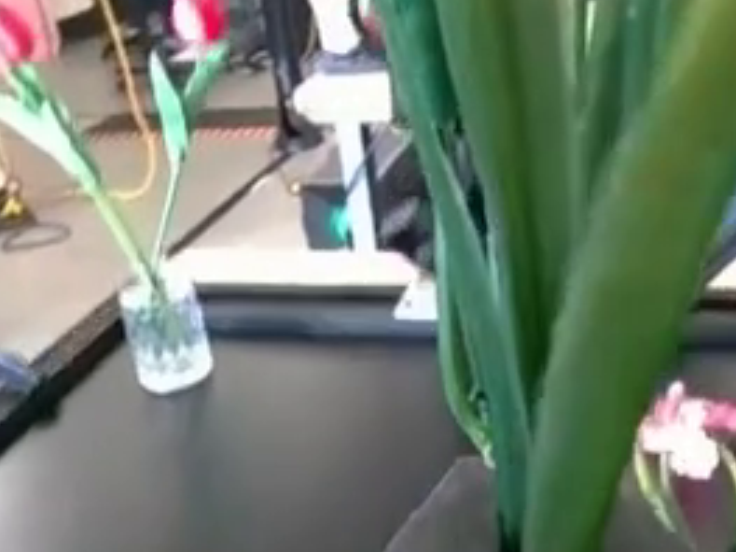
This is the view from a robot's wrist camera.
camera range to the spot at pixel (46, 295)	343.6 cm
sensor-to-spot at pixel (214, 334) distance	89.1 cm
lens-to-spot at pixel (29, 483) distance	69.2 cm
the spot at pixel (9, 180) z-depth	457.8 cm
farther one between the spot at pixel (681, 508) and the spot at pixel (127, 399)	The spot at pixel (127, 399)
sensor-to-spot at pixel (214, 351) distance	85.8 cm
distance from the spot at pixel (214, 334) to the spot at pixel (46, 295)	274.5 cm
